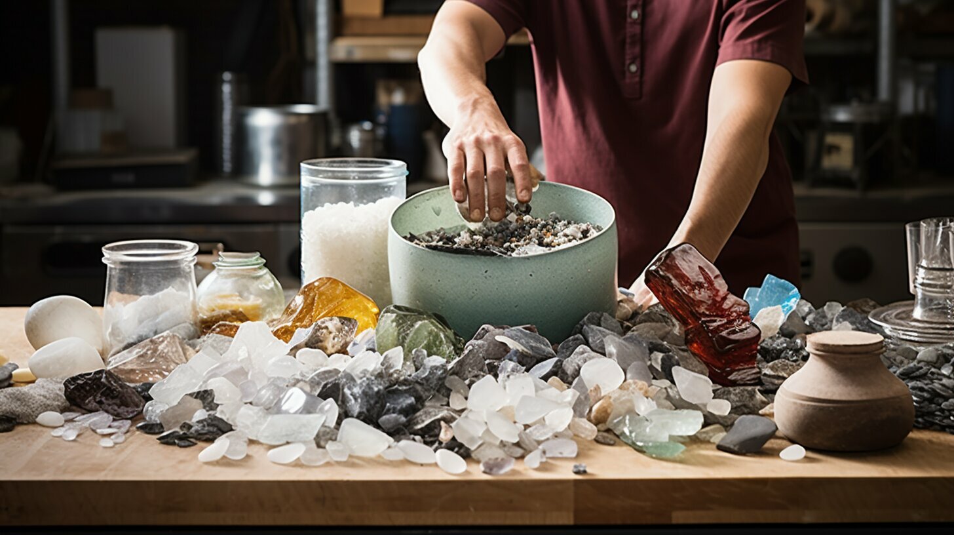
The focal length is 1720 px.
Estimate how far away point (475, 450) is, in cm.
161.2
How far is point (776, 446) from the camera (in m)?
1.634
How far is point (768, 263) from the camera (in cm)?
250.6
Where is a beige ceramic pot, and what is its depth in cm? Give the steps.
Position in the image: (844, 396)
Opposite edges: (778, 389), (913, 404)
Apparent size = sqrt((913 - 778)^2 + (404 - 389)^2) = 136 px
Actual size: about 12.7 cm
Depth = focal length * actual size / apparent size = 1720 * 12.7 / 136 = 160.6 cm
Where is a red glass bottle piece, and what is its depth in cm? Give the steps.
Position in the image: (707, 313)
Opposite edges: (665, 250), (753, 382)
Apparent size = sqrt((753 - 665)^2 + (382 - 250)^2) = 159 px
Actual size: about 16.6 cm
Depth = focal length * actual size / apparent size = 1720 * 16.6 / 159 = 179.6 cm
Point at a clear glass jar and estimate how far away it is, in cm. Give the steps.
Position in the image: (349, 221)
Opposite edges: (347, 284), (351, 158)
Apparent size = sqrt((351 - 347)^2 + (284 - 158)^2) = 126 px
Actual size: about 14.9 cm
Depth = focal length * actual size / apparent size = 1720 * 14.9 / 126 = 203.4 cm
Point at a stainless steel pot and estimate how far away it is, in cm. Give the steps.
Position in the image: (278, 141)
Opposite edges: (238, 167), (325, 112)
Apparent size = sqrt((325 - 238)^2 + (167 - 112)^2) = 103 px
Actual size: about 21.0 cm
Depth = focal length * actual size / apparent size = 1720 * 21.0 / 103 = 350.7 cm
